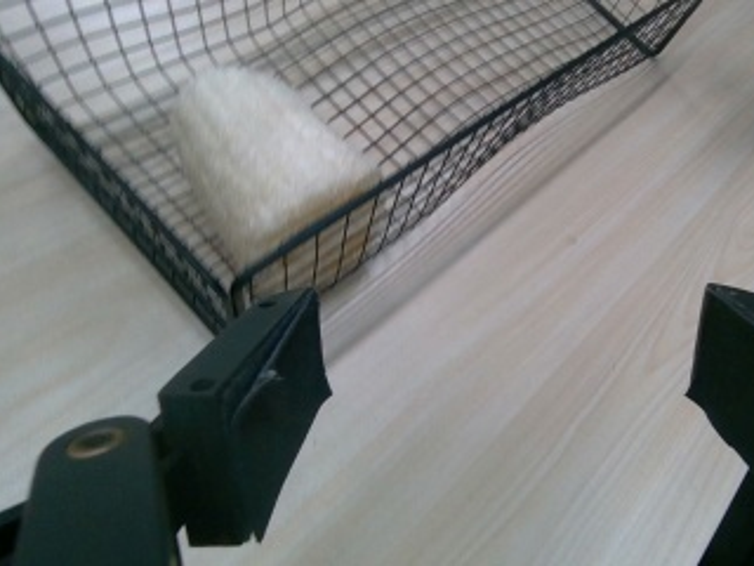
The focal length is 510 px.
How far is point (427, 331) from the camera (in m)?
0.242
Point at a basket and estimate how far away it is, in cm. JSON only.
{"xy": [430, 76], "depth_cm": 31.0}
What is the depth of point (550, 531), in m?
0.220
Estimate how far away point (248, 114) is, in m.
0.190
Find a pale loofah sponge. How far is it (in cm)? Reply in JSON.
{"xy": [274, 170], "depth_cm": 17.9}
